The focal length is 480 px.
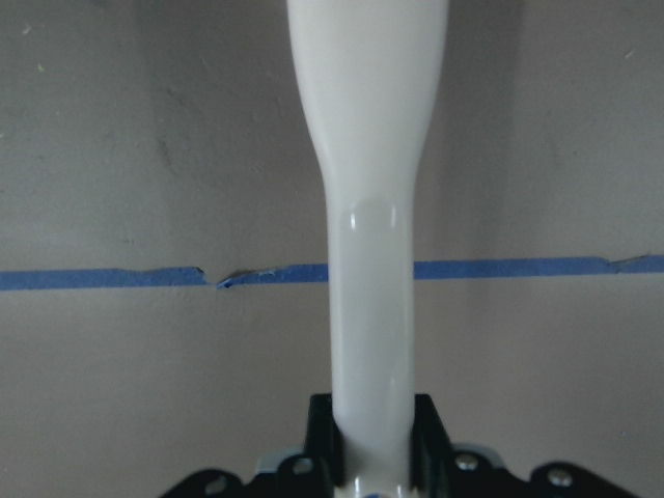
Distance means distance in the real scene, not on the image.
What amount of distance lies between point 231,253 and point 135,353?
0.076 m

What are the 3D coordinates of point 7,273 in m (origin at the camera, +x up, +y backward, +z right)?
(-0.010, -0.217, -0.147)

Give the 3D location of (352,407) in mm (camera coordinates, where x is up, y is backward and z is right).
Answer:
(-44, -136, 5)

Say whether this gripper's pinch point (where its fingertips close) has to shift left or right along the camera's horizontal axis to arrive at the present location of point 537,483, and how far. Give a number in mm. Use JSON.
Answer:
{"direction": "right", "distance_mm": 33}

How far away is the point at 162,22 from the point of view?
17.3cm

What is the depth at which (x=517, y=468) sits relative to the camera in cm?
29.3

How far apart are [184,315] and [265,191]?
0.248 ft

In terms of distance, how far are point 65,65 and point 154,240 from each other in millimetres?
75

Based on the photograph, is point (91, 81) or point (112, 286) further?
point (112, 286)

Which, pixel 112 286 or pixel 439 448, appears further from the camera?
pixel 112 286

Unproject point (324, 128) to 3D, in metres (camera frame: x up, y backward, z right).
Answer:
(0.034, -0.133, -0.003)

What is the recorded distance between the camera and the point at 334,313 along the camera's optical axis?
0.455 feet

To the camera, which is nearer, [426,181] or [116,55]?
[116,55]

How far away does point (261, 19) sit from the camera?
0.174 metres

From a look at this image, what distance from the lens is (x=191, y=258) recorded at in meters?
0.217

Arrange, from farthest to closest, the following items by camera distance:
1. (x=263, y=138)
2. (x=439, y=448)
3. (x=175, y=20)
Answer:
(x=263, y=138)
(x=175, y=20)
(x=439, y=448)

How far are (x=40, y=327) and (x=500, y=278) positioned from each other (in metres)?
0.221

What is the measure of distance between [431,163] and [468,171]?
0.66 inches

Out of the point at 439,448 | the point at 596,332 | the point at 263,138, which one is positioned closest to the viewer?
the point at 439,448

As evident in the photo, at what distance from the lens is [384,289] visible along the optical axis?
0.134 meters

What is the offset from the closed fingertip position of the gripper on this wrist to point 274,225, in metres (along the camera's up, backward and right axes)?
(0.069, -0.051, -0.038)

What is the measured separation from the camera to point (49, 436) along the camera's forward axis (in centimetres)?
26.3

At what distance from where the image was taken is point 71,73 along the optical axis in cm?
18.0

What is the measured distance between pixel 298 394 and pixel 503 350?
0.110 metres

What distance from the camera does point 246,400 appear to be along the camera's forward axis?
258mm

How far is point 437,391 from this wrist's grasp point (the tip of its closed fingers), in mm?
112

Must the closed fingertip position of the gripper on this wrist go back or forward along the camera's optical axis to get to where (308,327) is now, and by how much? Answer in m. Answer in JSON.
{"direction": "forward", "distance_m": 0.078}
